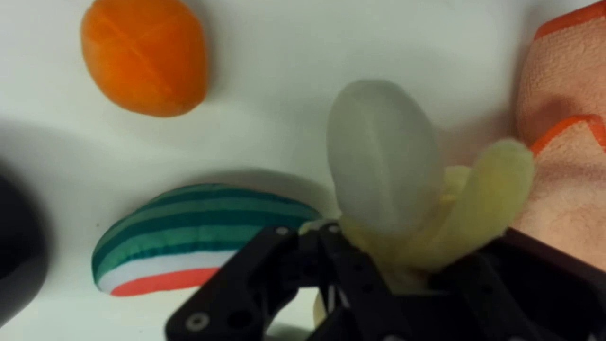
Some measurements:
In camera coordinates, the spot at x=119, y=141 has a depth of twenty centimetres.
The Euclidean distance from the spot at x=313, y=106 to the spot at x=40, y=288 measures twenty centimetres.
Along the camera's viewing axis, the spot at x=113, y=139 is twenty centimetres out.
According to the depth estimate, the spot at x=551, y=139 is seventeen centimetres from the camera.
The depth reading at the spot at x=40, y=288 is twenty-one centimetres.
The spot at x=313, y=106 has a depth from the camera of nineteen centimetres.
